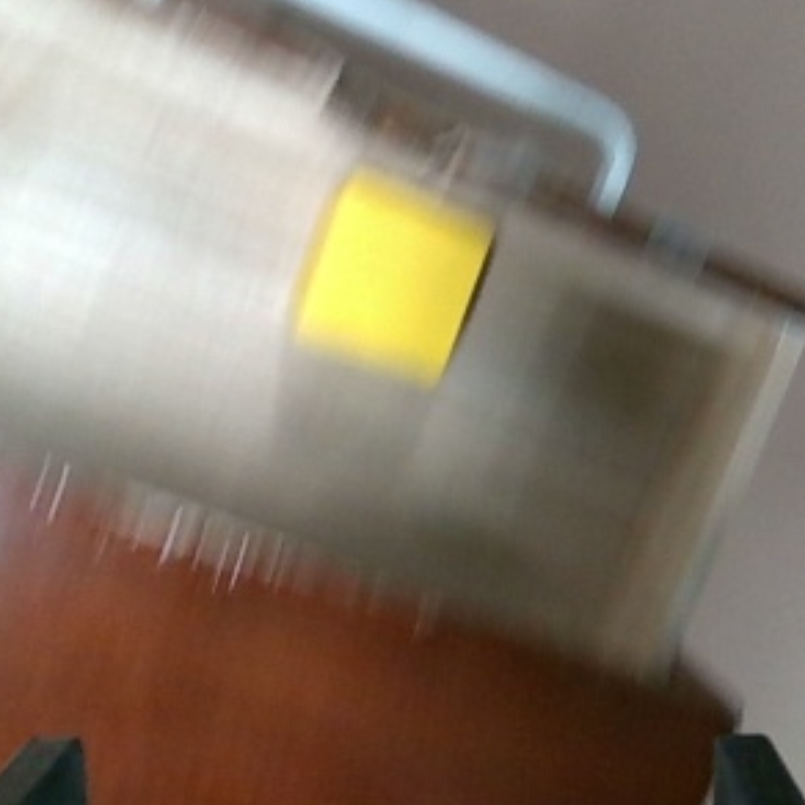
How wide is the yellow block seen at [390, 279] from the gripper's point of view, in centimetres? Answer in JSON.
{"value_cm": 5.4}
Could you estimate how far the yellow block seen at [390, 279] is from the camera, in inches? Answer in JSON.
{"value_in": 14.0}
